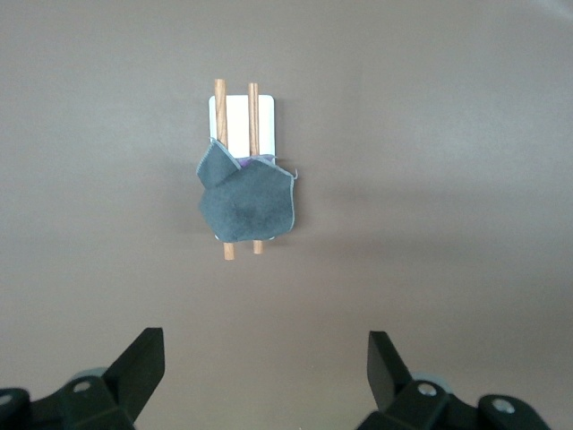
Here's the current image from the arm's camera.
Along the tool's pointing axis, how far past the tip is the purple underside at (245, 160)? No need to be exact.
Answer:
32 centimetres
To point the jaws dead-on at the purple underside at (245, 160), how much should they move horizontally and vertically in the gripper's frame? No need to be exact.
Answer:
left by 5 centimetres and up by 11 centimetres
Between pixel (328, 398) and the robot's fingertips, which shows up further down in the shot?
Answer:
pixel (328, 398)
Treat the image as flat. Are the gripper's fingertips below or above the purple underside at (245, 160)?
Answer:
below
